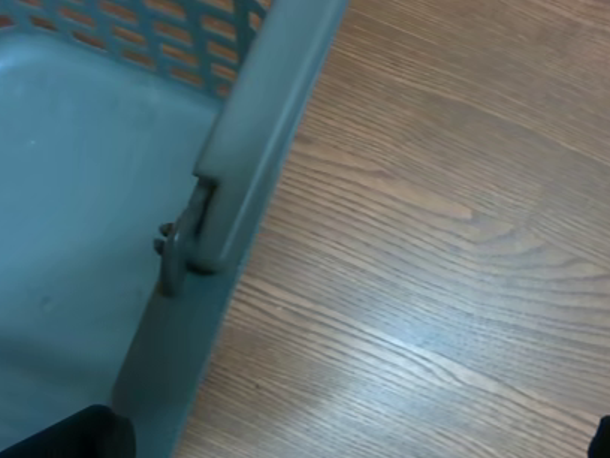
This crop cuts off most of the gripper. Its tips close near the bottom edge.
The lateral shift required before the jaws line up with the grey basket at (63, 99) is 0.228 m to the left.
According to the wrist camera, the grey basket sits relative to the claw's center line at 0.023 m up.
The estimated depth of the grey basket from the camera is 0.375 m.
